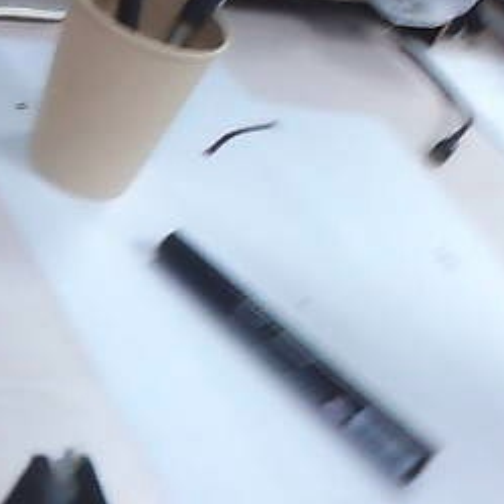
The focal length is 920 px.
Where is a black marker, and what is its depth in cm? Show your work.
Pixel: (361, 420)
Edge pixels: (158, 249), (419, 470)
Apparent size = √((419 - 158)² + (470 - 249)²) = 342 px
Real size ≈ 13.6 cm
Depth = focal length · real size / apparent size = 920 · 13.6 / 342 = 36.6 cm
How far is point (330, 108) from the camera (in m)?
0.615
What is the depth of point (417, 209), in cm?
55.2
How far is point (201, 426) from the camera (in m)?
0.342
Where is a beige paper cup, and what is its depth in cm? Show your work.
Pixel: (122, 86)
Edge pixels: (53, 66), (187, 98)
Apparent size = √((187 - 53)² + (98 - 66)²) = 138 px
Real size ≈ 6.0 cm
Depth = focal length · real size / apparent size = 920 · 6.0 / 138 = 40.0 cm
